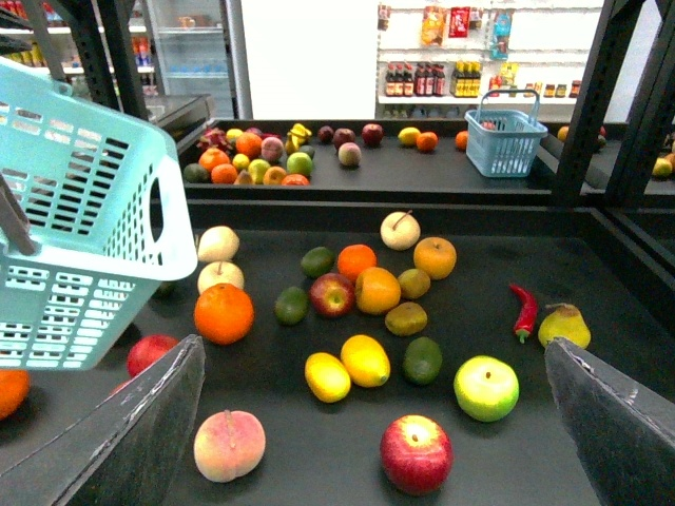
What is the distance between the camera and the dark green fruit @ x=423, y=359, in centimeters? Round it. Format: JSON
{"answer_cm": 62}
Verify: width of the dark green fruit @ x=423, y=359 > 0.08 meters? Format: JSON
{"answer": false}
